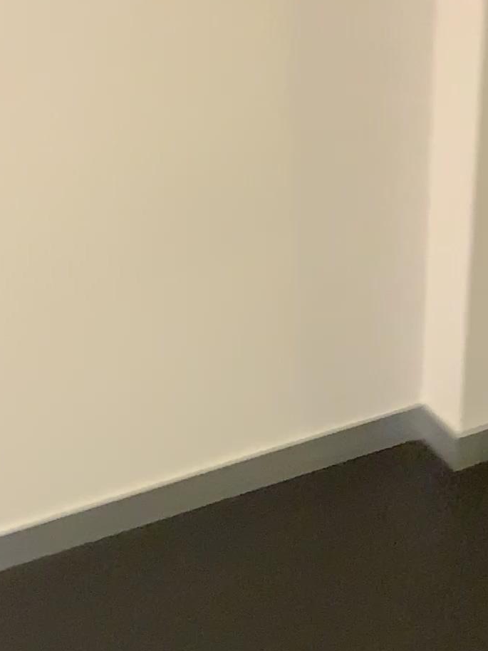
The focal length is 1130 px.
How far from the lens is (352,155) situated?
197cm

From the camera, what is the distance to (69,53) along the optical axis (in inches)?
66.8

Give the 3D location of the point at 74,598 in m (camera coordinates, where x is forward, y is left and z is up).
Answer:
(1.97, 0.30, -0.48)

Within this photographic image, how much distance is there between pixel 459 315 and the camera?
2096mm

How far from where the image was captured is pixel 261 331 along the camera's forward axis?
206 centimetres

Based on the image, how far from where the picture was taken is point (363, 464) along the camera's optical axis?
2.25m

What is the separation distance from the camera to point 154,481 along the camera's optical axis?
211 cm

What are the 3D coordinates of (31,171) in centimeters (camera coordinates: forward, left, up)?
(175, 32, 23)

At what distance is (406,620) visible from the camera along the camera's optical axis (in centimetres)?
188

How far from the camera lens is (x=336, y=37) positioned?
1.85 m

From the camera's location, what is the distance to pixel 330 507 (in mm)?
2146

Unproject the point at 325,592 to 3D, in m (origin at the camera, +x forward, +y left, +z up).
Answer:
(1.95, -0.14, -0.47)
